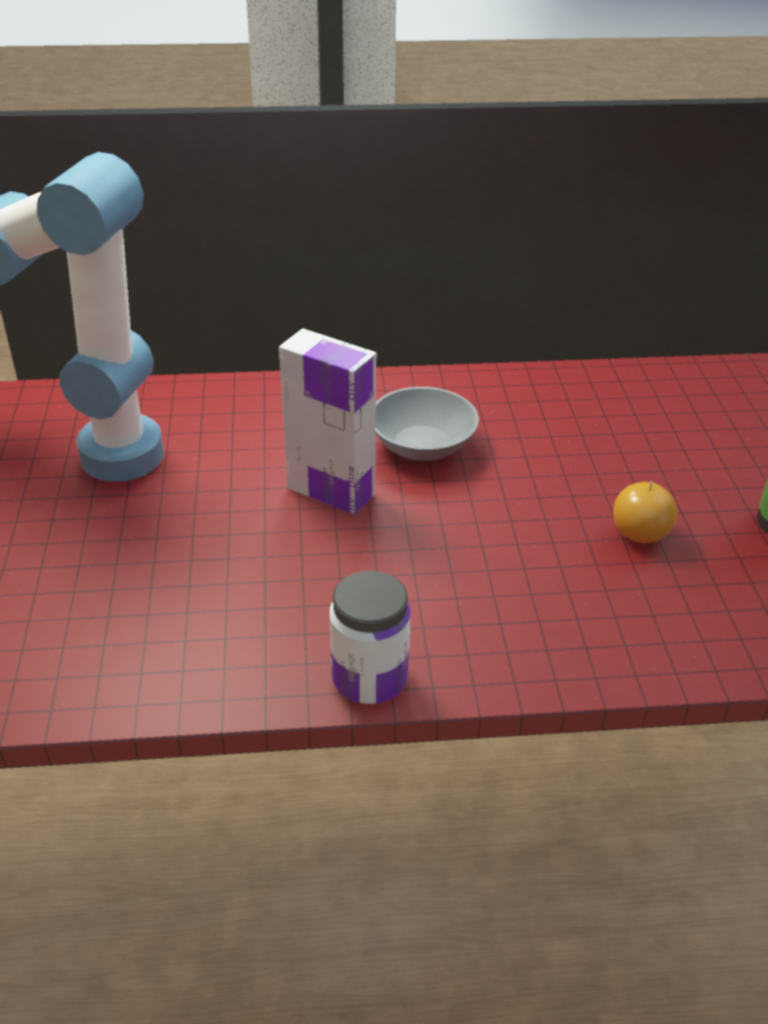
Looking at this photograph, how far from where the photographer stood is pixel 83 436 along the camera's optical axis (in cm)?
117.9

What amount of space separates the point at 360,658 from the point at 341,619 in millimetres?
39

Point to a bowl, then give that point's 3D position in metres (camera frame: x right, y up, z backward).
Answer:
(424, 422), at (0.048, 0.105, -1.257)

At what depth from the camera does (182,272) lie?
1.572 meters

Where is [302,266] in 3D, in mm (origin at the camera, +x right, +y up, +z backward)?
(-121, 364, -1583)

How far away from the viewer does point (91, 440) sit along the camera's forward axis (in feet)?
3.850

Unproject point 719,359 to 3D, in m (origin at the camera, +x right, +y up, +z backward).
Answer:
(0.436, 0.198, -1.387)

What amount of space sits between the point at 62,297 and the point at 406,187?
1.744 feet

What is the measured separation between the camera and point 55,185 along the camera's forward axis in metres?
0.962

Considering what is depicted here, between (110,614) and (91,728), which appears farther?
(110,614)

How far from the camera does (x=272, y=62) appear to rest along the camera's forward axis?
3.797 m

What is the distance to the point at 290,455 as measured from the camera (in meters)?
1.136

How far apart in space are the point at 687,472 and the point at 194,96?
3947mm

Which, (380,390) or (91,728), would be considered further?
(380,390)

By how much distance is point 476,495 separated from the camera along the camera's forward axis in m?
1.164

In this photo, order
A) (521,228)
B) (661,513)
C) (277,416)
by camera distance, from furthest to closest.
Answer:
(521,228), (277,416), (661,513)

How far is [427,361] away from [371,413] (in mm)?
642

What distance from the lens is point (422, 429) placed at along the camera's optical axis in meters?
1.251
